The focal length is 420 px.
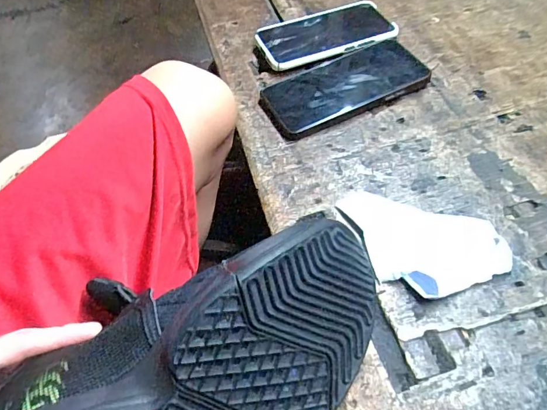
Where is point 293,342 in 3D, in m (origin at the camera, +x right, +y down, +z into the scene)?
(0.012, 0.079, 0.242)

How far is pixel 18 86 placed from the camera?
154.5 centimetres

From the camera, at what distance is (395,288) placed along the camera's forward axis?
1.026ft

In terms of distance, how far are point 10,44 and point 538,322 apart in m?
1.906

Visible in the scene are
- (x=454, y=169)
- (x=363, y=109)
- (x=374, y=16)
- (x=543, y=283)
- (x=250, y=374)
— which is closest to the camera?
(x=250, y=374)

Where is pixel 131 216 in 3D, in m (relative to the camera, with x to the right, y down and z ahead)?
(-0.116, 0.010, 0.348)

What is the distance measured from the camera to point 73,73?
161.5 centimetres

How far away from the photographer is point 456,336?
0.946 ft

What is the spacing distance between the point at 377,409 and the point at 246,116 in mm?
295

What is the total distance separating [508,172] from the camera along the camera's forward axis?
36.9 centimetres

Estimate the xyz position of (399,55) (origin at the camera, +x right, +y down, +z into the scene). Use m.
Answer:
(0.141, -0.168, 0.459)

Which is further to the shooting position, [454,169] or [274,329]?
[454,169]

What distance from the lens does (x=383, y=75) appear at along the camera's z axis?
1.449 ft

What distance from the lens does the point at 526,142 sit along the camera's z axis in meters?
0.390

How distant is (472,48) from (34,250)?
0.497 m

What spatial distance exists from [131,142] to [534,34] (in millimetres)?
479

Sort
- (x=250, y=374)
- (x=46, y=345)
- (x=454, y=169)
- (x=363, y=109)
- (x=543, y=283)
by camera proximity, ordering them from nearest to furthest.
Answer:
(x=250, y=374) < (x=46, y=345) < (x=543, y=283) < (x=454, y=169) < (x=363, y=109)

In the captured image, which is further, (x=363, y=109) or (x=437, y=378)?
(x=363, y=109)

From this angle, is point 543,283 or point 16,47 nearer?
point 543,283

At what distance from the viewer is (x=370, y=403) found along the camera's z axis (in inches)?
10.59

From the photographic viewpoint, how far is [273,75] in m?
0.468

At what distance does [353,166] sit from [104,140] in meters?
0.218

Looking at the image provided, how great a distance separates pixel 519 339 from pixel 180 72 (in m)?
0.354
